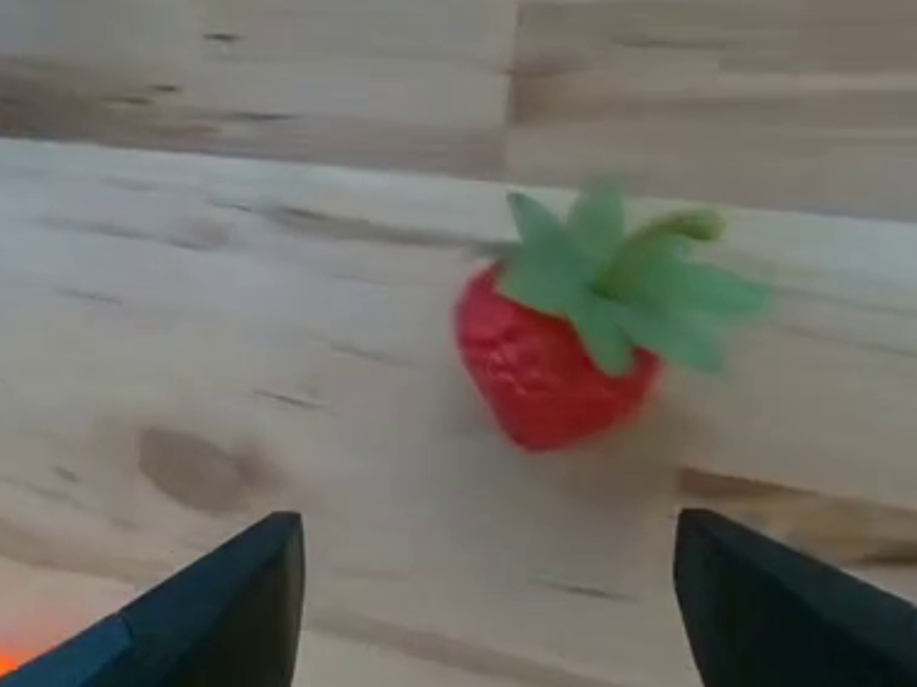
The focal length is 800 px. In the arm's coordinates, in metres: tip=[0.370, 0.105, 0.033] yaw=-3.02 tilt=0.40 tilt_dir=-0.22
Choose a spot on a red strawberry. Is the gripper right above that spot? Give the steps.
Red strawberry: pixel (568, 355)
Spot straight below the gripper: (548, 471)
Error right in the picture ≈ 0.005 m
Error up in the picture ≈ 0.023 m
Picture right, in the arm's axes = (cos(yaw), sin(yaw)) = (cos(-3.02), sin(-3.02)) = (-0.993, -0.121)
Picture up, in the arm's axes = (-sin(yaw), cos(yaw)) = (0.121, -0.993)
Move = error right × picture right + error up × picture up = 0.005 × (-0.993, -0.121) + 0.023 × (0.121, -0.993) = (-0.002, -0.023) m
Goal = tip + move = (0.370, 0.105) + (-0.002, -0.023) = (0.368, 0.082) m
Length of the move = √((-0.002)² + (-0.023)²) = 0.023 m
Lined up (within 0.02 m)? 0.023 ≥ 0.02, so no
